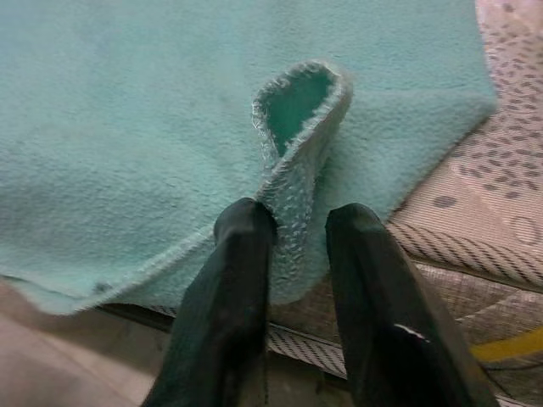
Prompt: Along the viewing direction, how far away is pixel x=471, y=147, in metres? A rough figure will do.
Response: roughly 0.12m

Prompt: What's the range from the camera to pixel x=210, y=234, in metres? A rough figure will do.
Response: roughly 0.10m

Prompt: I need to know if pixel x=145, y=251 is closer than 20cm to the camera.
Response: yes

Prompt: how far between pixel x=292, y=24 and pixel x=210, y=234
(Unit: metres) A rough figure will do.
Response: roughly 0.11m

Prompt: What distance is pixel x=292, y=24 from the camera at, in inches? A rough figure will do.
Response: roughly 6in

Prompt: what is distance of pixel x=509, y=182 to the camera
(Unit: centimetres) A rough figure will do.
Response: roughly 11cm

